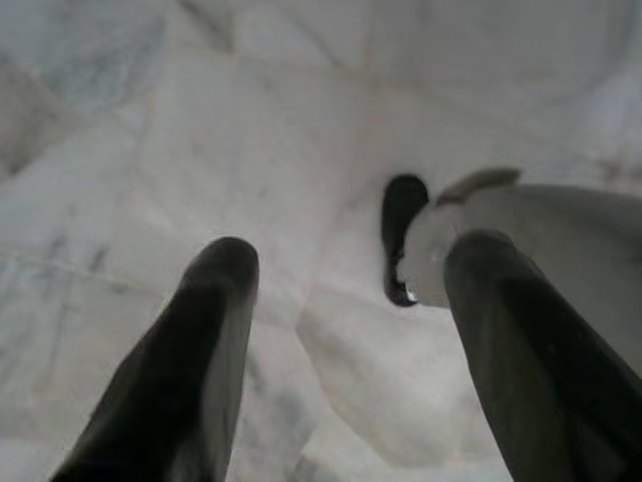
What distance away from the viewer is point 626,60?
0.531m

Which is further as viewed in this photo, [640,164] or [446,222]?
[640,164]

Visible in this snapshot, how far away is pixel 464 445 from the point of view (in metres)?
0.648

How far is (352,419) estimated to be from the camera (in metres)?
0.662

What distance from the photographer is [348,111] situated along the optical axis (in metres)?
0.585

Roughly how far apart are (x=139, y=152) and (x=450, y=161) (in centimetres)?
47.9

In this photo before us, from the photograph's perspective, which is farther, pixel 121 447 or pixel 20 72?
pixel 20 72

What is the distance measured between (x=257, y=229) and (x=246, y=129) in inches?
6.13

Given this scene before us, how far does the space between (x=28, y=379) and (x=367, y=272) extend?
2.042 ft

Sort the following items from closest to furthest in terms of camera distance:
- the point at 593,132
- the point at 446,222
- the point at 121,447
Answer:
the point at 121,447 < the point at 446,222 < the point at 593,132

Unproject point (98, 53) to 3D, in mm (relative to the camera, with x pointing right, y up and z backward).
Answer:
(-345, 288, -607)

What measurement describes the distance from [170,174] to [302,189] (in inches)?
8.45

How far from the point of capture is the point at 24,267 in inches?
26.43

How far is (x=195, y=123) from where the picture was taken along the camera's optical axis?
0.617 meters

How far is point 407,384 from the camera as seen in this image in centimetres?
63.6

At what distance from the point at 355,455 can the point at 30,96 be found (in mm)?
791

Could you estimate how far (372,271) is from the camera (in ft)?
2.017

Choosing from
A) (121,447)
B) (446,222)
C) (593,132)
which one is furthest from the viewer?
(593,132)

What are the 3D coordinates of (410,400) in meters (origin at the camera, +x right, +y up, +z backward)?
(0.143, -0.257, -0.639)

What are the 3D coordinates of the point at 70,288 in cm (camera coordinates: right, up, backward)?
(-42.9, -8.2, -67.1)

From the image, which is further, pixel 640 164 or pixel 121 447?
pixel 640 164

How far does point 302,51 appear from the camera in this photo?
58.1cm

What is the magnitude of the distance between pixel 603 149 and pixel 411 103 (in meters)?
0.274
